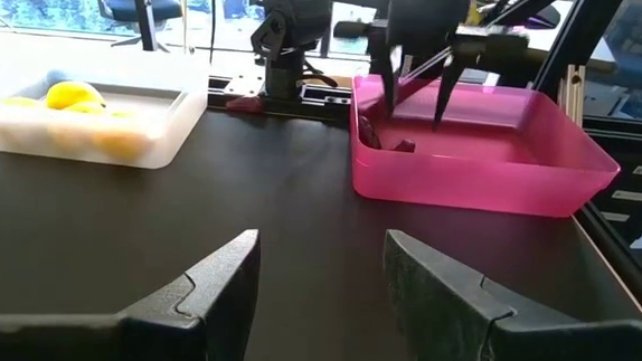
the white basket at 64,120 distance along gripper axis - 278mm
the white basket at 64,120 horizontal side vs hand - left
